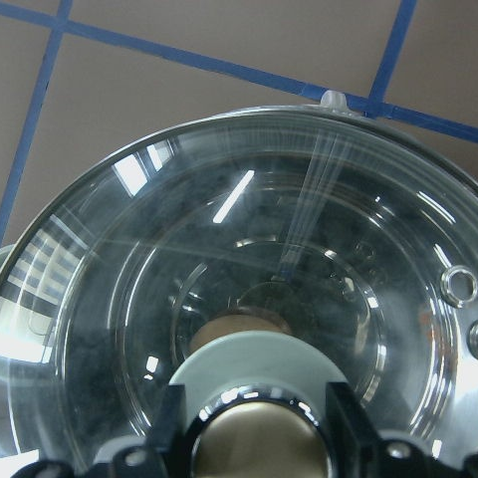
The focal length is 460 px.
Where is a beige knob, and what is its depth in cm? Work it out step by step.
Position in the image: (257, 438)
Edges: (198, 439), (322, 439)
Span in the image = 322 - 198 = 124 px
Physical span ≈ 3.5 cm
Distance = focal length · physical span / span in the image = 460 · 3.5 / 124 = 13.0 cm
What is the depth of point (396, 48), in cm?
31.5
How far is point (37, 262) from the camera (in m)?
0.21
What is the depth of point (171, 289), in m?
0.28
